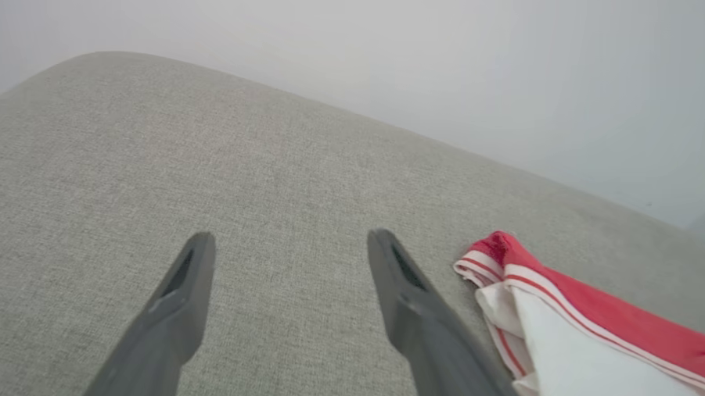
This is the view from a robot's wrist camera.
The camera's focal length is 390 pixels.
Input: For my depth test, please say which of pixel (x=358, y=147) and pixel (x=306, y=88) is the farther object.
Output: pixel (x=306, y=88)
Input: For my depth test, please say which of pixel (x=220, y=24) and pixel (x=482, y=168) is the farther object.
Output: pixel (x=220, y=24)
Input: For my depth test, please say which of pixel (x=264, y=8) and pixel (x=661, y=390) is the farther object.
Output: pixel (x=264, y=8)
